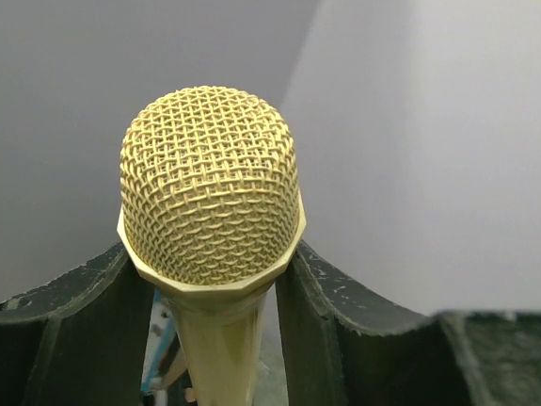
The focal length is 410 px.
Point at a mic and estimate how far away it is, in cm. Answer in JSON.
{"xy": [212, 217], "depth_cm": 10.0}
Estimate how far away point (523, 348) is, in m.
0.032
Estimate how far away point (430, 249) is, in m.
0.762
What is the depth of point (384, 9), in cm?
80.5
